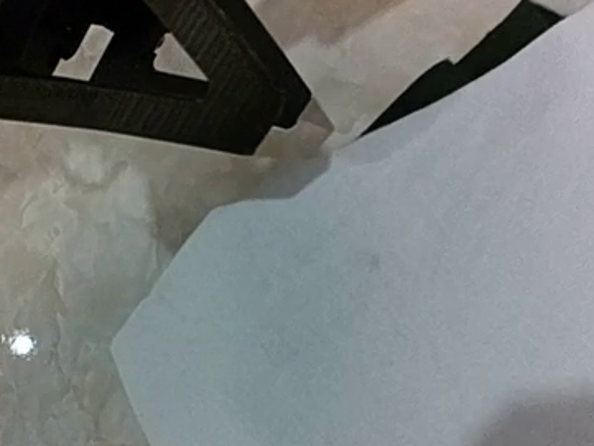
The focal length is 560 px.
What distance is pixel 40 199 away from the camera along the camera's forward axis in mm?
286

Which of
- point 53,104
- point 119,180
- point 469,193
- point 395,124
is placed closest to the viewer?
point 53,104

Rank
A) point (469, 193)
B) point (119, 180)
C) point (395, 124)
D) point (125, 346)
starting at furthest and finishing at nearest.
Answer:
point (119, 180) > point (125, 346) > point (395, 124) > point (469, 193)

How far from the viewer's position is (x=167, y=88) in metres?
0.12

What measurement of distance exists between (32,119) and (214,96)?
1.61 inches

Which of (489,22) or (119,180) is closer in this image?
(489,22)

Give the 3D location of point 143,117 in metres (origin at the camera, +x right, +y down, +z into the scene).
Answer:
(-0.032, -0.023, 0.115)

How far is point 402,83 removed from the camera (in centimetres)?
19.5

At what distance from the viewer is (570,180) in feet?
0.44

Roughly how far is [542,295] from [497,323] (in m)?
0.01

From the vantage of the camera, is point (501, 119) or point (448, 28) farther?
point (448, 28)

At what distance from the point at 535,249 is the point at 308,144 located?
10.0 cm

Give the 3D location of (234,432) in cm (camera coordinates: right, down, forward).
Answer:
(-1.8, 6.3, 16.0)

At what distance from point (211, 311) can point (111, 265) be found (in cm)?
7.9

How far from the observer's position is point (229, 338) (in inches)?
6.78

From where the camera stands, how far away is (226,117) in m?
0.12

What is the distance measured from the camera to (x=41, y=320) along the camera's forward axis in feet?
0.83

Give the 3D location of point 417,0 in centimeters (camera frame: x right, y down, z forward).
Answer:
(4.8, -8.6, 20.4)

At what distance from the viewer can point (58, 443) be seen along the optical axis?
0.726 ft

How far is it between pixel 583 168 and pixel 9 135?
330 millimetres

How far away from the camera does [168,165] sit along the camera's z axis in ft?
0.79

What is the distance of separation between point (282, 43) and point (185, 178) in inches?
2.78

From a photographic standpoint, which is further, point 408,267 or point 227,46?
point 408,267
